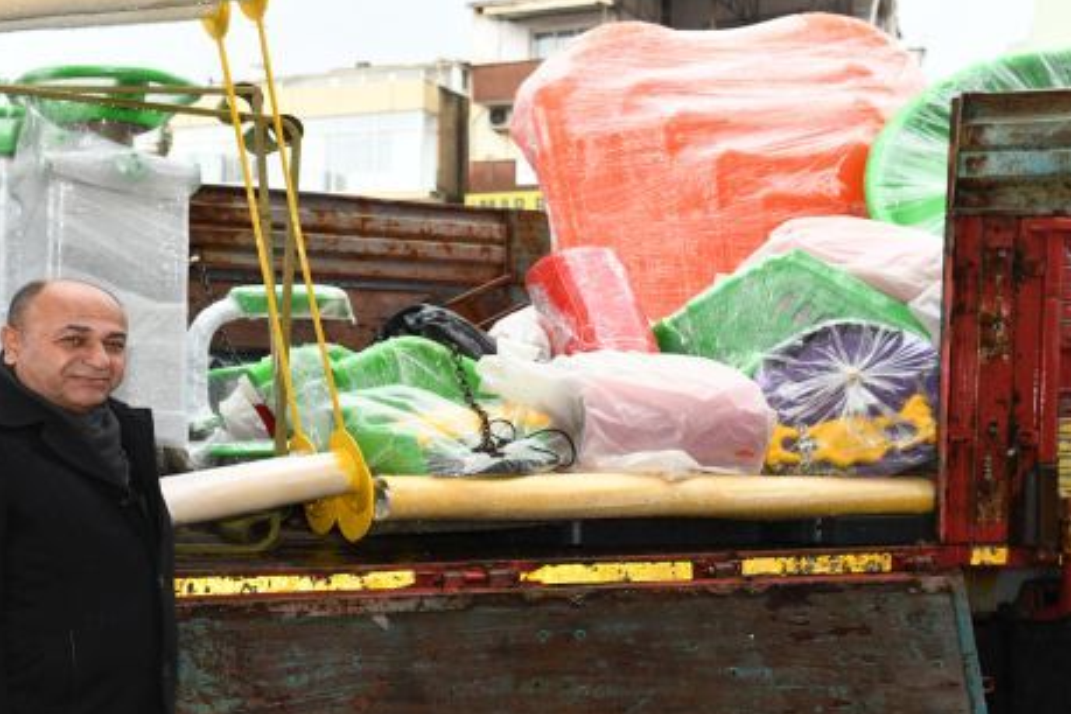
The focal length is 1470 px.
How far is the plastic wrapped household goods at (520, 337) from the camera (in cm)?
440.6
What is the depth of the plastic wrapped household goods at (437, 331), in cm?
421.1
